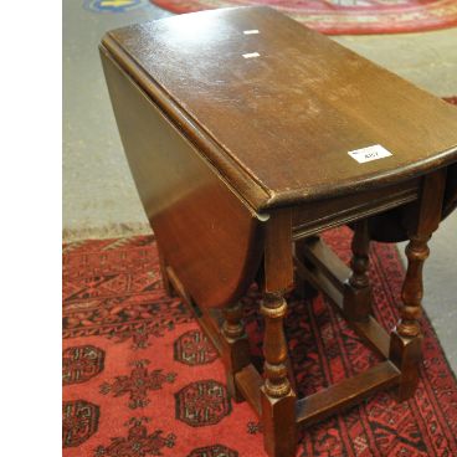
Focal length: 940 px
Depth reading at the small white sticker at (369, 153)?
Answer: around 1.26 m
How long is the small white sticker at (369, 153)?
Answer: around 0.05 m
